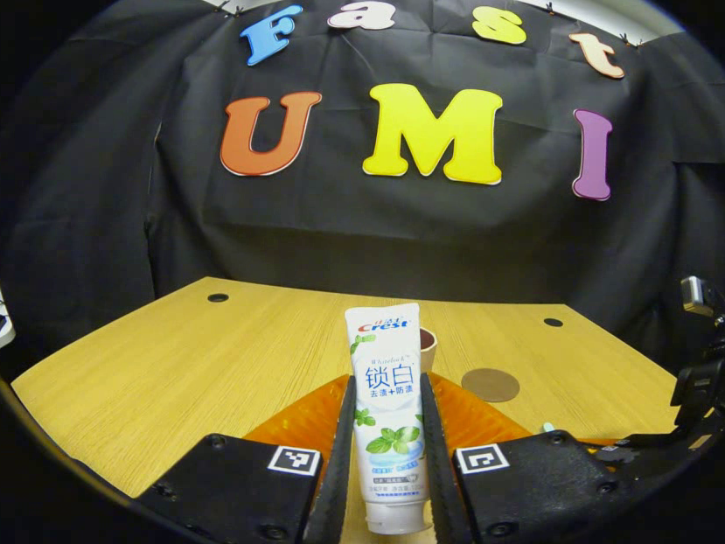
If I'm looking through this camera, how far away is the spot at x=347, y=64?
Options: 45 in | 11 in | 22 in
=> 22 in
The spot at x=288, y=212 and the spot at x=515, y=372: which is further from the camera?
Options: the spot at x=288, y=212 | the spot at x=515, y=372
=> the spot at x=288, y=212
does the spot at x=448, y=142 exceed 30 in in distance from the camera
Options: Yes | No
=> No
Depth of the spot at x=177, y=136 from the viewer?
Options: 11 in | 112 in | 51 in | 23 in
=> 23 in
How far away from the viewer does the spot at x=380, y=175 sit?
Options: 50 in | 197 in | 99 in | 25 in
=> 25 in
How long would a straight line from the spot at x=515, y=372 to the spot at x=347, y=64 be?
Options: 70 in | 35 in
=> 35 in
